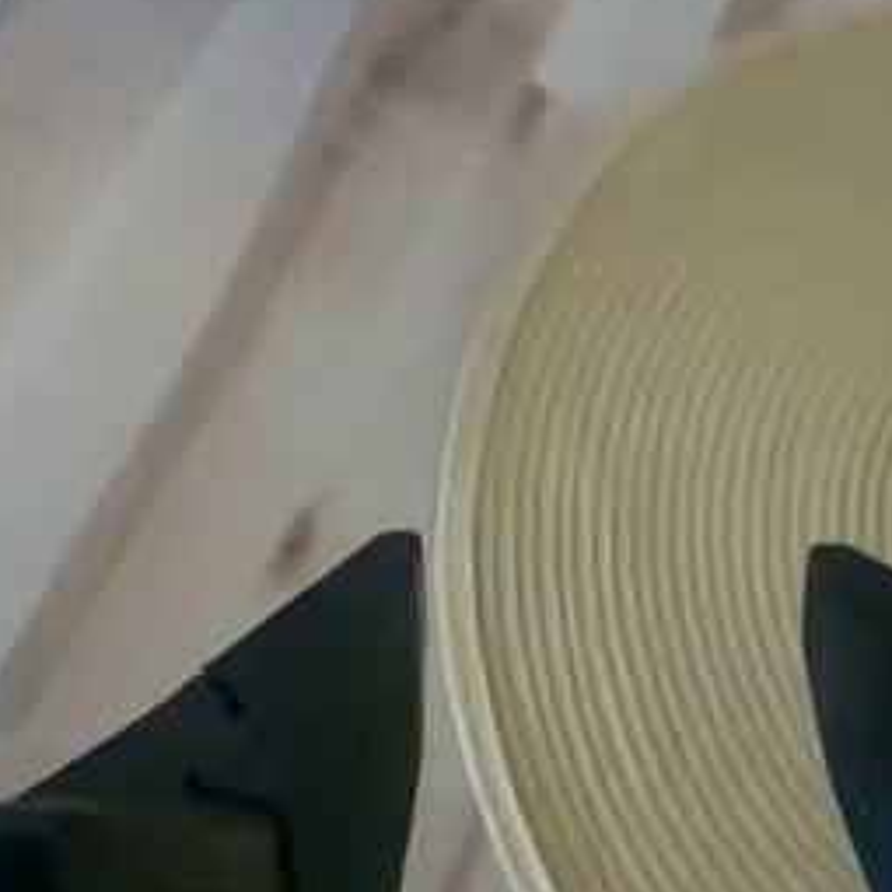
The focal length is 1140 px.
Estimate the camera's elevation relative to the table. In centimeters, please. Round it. 29cm
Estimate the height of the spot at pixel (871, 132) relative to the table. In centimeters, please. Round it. 0cm
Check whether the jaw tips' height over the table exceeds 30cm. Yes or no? no
